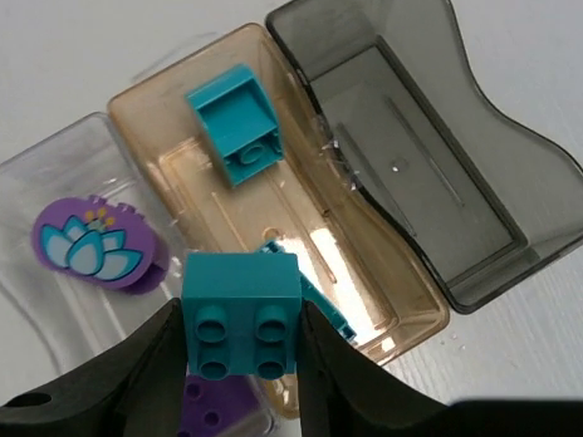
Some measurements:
**How far is the tan translucent bin at [190, 182] from me, looking through this camera, in m?**
0.280 m.

**Looking at this photo, what's the depth of the spot at [471, 254], in m?**
0.272 m.

**the cyan studded brick at [241, 300] or the spot at [18, 160] nearer to camera**
The cyan studded brick at [241, 300].

**Report the depth value at the spot at [557, 253]. Give it in m.**
0.208 m.

**Next, the distance between the tan translucent bin at [190, 182] and the cyan studded brick at [241, 300]. Give it in m.**
0.166 m.

